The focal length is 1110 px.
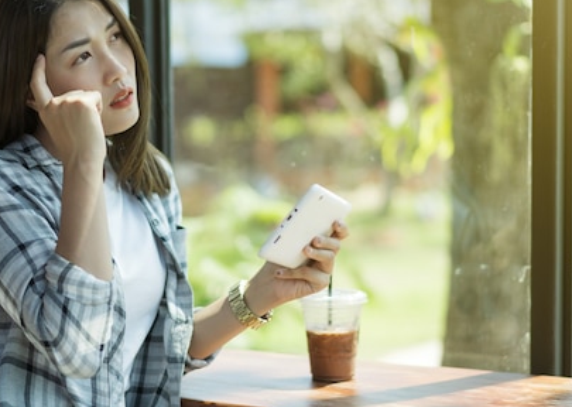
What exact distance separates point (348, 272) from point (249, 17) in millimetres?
5641

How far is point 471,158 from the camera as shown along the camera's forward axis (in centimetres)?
234

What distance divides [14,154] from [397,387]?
2.16 feet

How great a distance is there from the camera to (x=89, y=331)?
1401 millimetres

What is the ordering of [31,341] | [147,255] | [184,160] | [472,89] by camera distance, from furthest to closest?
[184,160] > [472,89] > [147,255] > [31,341]

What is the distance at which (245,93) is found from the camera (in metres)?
10.2

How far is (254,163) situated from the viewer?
9.75 metres

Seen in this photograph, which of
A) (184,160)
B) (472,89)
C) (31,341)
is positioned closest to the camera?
(31,341)

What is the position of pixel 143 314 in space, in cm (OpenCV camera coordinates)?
(-21, 17, 165)

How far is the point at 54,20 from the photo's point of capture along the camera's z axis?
157 cm

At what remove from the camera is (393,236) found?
920cm

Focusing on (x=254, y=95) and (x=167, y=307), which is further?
(x=254, y=95)

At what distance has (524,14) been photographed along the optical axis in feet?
6.98

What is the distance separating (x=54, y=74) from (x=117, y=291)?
0.33 metres

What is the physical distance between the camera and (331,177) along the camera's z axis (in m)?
9.71

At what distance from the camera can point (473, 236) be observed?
2229mm

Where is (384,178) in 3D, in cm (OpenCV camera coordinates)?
(84, -21, 953)

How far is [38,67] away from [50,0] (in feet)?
0.33

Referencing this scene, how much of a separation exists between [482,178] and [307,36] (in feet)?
25.1

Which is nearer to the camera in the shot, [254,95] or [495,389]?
[495,389]

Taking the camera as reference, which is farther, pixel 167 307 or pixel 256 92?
pixel 256 92

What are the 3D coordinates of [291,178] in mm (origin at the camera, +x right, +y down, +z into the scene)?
(49, -218, 9807)

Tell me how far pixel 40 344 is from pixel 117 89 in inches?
15.6
